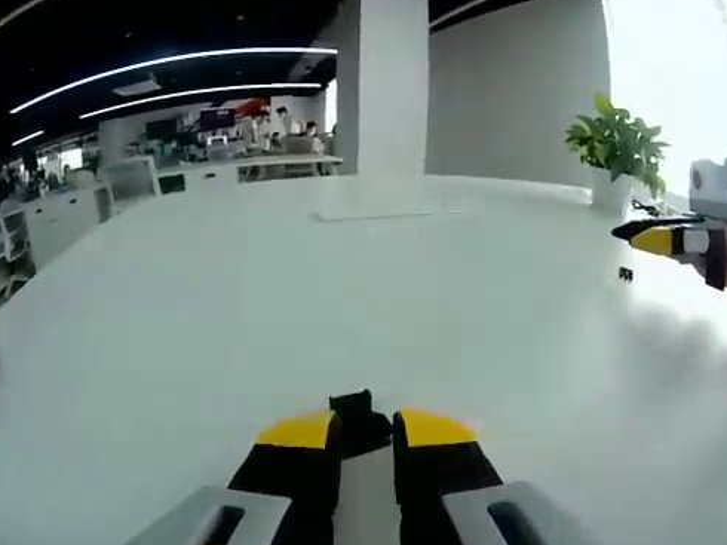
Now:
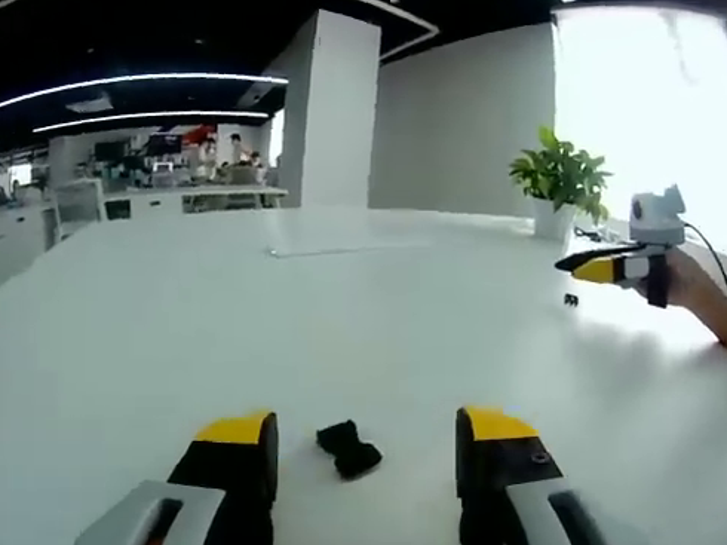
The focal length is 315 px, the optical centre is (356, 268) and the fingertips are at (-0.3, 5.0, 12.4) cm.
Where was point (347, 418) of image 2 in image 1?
[364, 388]
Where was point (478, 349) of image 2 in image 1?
[522, 324]
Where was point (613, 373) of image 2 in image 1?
[659, 362]
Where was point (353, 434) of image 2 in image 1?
[368, 403]
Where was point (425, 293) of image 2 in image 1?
[472, 260]
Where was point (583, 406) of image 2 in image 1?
[625, 396]
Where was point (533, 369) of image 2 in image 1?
[577, 350]
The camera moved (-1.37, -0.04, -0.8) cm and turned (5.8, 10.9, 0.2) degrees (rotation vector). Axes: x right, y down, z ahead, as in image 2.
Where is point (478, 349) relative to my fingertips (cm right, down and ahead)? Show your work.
In image 1: (522, 324)
Lens distortion: too large to triangulate
Estimated depth ~ 22.2 cm
Right of the camera ~ 9.3 cm
Down from the camera ~ 6.2 cm
From the fingertips = (right, down, depth) - fingertips = (9.3, 6.2, 22.2) - (-0.3, 5.0, 12.4) = (9.6, 1.2, 9.8) cm
Would the fingertips close on that exact spot? no
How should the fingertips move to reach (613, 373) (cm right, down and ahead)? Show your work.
In image 1: (659, 362)
Lens distortion: too large to triangulate
Estimated depth ~ 17.9 cm
Right of the camera ~ 20.5 cm
Down from the camera ~ 8.4 cm
From the fingertips = (right, down, depth) - fingertips = (20.5, 8.4, 17.9) - (-0.3, 5.0, 12.4) = (20.8, 3.4, 5.5) cm
Would the fingertips close on that exact spot? no
